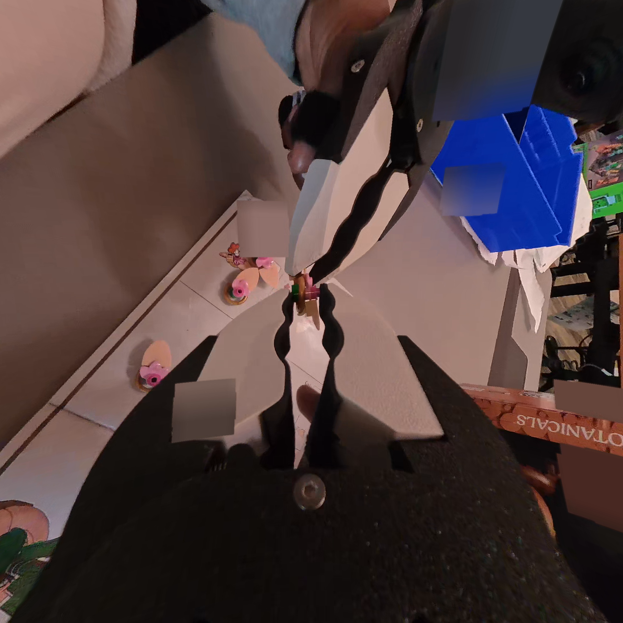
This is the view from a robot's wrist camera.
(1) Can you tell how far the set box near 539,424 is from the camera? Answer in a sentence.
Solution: The range from the camera to the set box near 539,424 is 20.5 cm.
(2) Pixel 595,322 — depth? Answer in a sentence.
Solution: Relative to the camera, pixel 595,322 sits at a depth of 147.1 cm.
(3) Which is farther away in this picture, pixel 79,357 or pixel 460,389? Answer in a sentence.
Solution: Of pixel 79,357 and pixel 460,389, the more distant from the viewpoint is pixel 79,357.
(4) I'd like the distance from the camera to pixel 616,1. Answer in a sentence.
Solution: In this image, the depth of pixel 616,1 is roughly 8.9 cm.
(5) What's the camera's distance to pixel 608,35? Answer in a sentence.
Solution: Pixel 608,35 lies at roughly 9.5 cm from the camera.
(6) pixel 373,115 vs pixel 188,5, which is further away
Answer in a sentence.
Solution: Between pixel 188,5 and pixel 373,115, the one that lies farther from the camera is pixel 188,5.
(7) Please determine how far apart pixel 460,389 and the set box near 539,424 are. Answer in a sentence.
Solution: The distance from pixel 460,389 to the set box near 539,424 is 20.0 cm.
